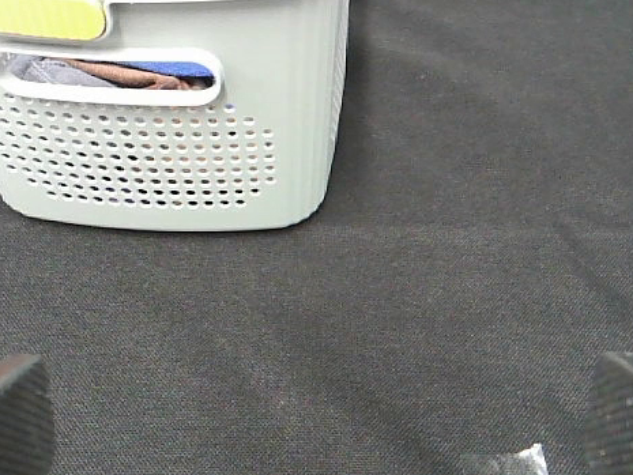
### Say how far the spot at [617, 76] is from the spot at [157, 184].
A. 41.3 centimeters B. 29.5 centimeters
A

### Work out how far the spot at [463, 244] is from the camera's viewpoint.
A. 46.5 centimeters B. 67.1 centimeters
A

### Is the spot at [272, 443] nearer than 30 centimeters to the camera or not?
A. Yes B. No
B

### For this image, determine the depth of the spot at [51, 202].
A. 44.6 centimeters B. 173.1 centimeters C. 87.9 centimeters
A

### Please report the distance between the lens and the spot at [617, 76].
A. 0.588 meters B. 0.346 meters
A

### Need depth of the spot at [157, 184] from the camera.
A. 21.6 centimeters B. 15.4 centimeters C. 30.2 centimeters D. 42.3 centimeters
D

